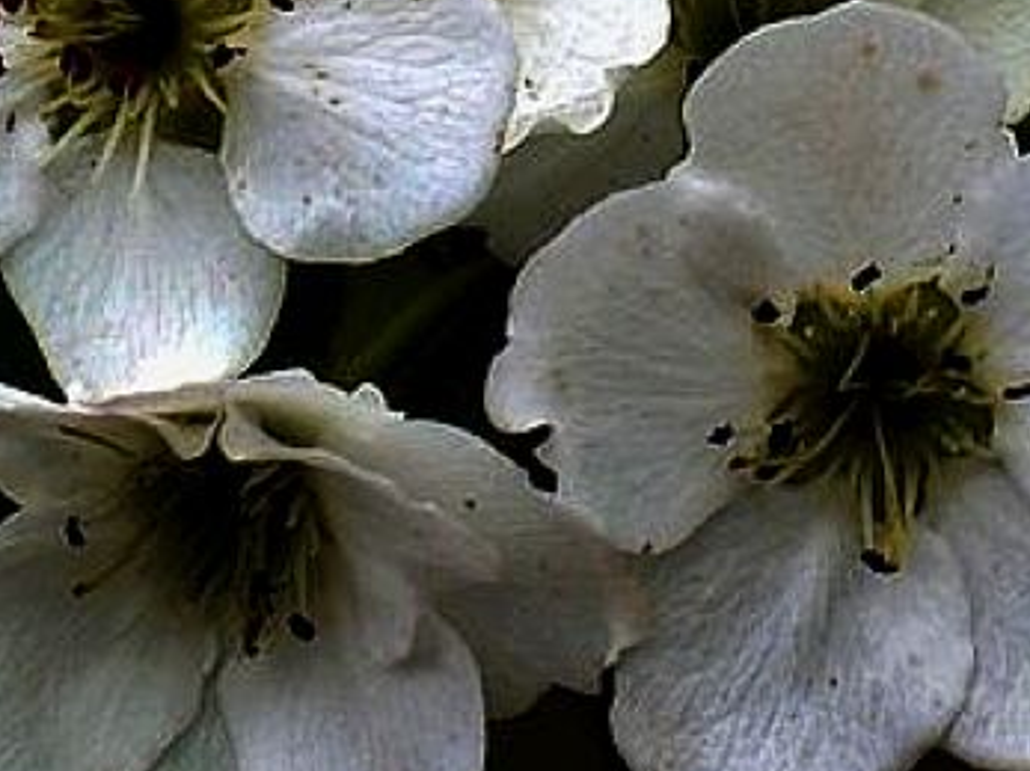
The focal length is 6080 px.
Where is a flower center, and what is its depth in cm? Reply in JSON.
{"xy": [871, 398], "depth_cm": 23.3}
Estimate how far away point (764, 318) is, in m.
0.229
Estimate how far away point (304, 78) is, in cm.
22.5
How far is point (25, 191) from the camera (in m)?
0.227
